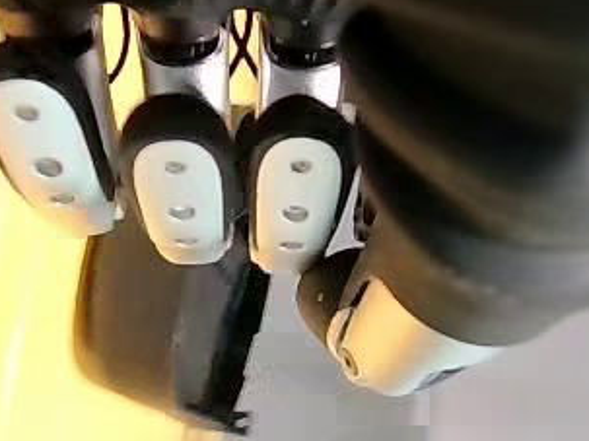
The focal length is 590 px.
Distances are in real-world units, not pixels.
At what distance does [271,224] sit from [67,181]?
3.7cm

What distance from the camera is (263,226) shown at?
0.111 meters

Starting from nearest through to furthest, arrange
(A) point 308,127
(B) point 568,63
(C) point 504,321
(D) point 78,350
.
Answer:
(B) point 568,63, (C) point 504,321, (A) point 308,127, (D) point 78,350

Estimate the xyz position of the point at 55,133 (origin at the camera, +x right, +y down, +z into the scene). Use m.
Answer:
(-0.037, -0.013, 0.090)

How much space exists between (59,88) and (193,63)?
0.029m

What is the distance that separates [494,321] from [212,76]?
69mm

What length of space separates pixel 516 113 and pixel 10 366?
17.3 centimetres

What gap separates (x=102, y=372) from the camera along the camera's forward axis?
0.220 metres

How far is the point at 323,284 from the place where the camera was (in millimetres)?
113

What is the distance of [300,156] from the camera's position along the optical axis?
0.098m

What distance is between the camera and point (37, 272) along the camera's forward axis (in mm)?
185

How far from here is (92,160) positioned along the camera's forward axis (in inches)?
3.85

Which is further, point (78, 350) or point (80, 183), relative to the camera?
point (78, 350)

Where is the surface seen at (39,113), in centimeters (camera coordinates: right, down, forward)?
(-3.7, -1.5, 8.7)

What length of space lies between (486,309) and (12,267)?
0.149 metres

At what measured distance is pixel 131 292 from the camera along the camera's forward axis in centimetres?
21.2

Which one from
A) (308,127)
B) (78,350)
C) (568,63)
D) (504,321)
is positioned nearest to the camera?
(568,63)

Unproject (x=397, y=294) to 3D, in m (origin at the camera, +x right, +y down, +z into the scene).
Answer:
(0.013, 0.010, 0.075)

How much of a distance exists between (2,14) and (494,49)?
2.52 inches

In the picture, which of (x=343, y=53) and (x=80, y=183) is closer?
(x=343, y=53)

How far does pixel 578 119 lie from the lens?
0.045 metres

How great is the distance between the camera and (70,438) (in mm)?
223

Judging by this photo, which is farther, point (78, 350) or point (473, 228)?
point (78, 350)
